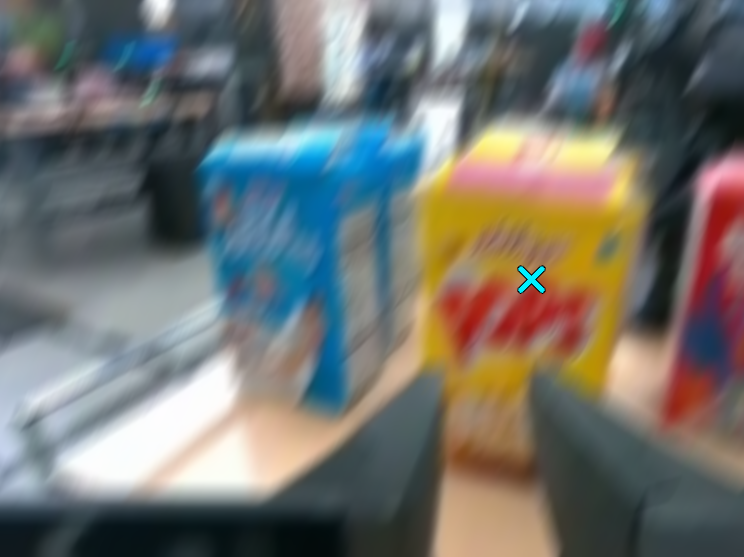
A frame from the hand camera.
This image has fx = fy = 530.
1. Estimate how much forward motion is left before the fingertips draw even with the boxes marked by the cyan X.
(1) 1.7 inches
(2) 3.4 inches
(2) 3.4 inches
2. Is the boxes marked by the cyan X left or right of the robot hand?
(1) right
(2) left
(1) right
